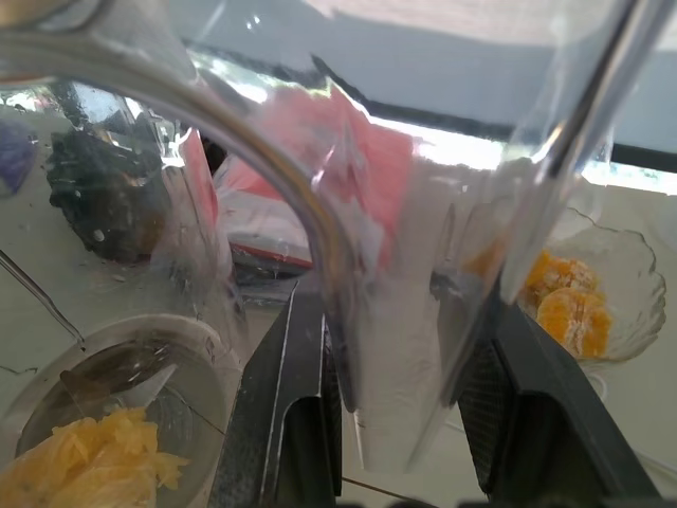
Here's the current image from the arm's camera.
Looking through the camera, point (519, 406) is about 60 mm away.
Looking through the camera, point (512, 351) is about 65 mm away.
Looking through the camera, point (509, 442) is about 63 mm away.
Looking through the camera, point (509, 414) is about 61 mm away.
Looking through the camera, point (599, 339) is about 321 mm away.
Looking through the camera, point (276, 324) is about 73 mm away.
